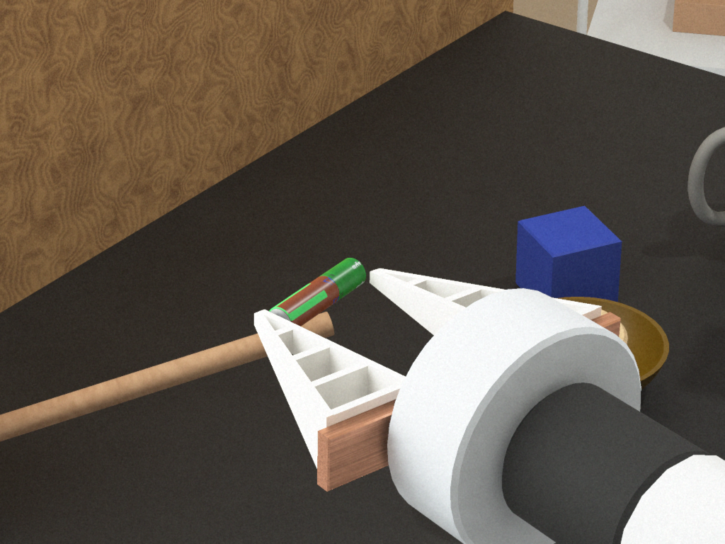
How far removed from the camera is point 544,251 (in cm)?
130.3

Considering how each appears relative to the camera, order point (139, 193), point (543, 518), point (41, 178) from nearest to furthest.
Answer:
point (543, 518) < point (41, 178) < point (139, 193)

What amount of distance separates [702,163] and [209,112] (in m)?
0.341

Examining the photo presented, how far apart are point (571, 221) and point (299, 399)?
0.697 metres

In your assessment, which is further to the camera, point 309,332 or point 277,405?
point 277,405

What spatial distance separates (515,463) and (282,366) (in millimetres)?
93

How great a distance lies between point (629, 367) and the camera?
643mm

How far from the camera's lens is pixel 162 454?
120.2 centimetres

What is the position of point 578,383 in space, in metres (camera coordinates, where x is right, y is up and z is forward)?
(0.064, -0.033, 0.624)

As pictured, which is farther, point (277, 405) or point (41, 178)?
point (41, 178)

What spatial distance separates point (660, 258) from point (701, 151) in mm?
82

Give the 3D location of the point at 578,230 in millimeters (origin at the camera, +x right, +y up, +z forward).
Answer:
(136, 26, 1319)

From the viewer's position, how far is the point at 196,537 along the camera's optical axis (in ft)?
3.733

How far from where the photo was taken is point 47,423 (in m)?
0.996

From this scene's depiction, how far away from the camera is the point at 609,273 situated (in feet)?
4.326

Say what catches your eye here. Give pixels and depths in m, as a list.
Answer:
- battery (321,292): 0.708 m

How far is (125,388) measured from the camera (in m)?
1.000

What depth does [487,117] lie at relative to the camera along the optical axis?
155.6cm
